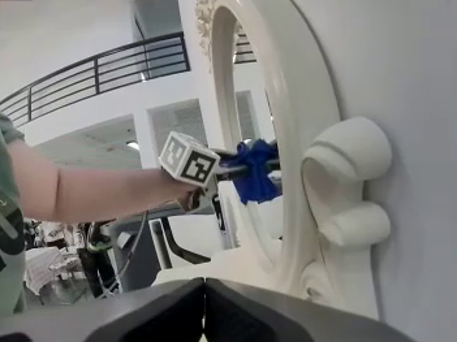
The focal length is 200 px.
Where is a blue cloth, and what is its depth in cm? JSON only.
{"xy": [254, 186], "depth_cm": 40.3}
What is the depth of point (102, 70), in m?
2.834
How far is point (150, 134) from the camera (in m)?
2.698
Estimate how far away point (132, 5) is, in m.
2.807
